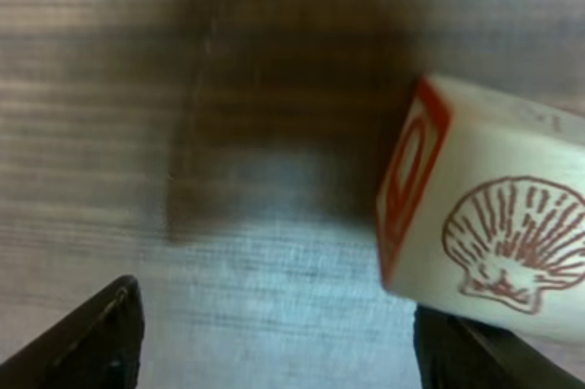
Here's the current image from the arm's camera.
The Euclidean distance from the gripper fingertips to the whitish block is 0.05 m.
